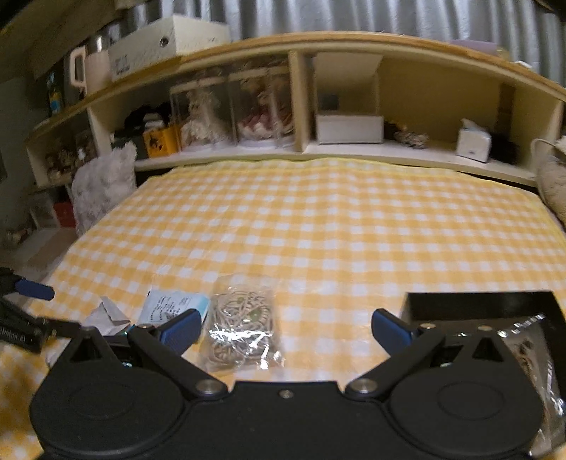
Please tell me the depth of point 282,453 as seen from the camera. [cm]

3.6 cm.

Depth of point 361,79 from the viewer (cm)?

58.7 cm.

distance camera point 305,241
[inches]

15.4 in.

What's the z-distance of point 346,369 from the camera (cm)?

24.0 cm.

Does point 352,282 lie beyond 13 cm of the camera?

Yes.

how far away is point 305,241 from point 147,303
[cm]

24.2 cm.

